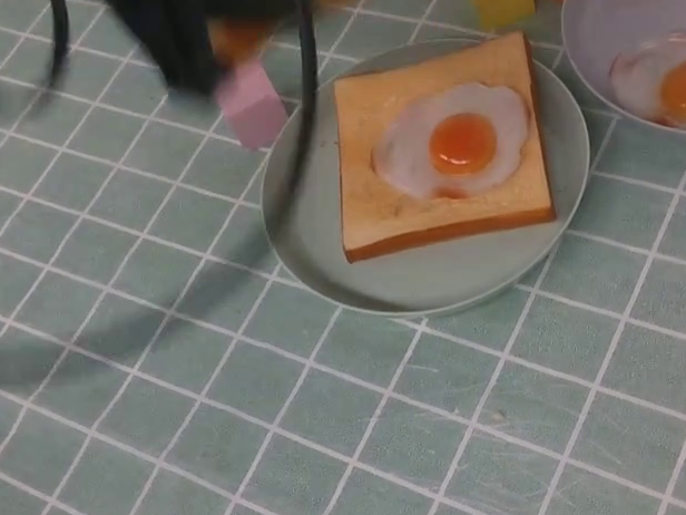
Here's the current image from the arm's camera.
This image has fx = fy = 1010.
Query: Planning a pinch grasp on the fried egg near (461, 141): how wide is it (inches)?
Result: 3.3 inches or so.
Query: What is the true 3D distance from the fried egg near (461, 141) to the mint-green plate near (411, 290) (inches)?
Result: About 3.4 inches, straight-line.
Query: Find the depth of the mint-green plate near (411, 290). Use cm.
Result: The mint-green plate near (411, 290) sits about 55.9 centimetres away.
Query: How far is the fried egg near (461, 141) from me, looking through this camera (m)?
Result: The fried egg near (461, 141) sits about 0.561 metres away.
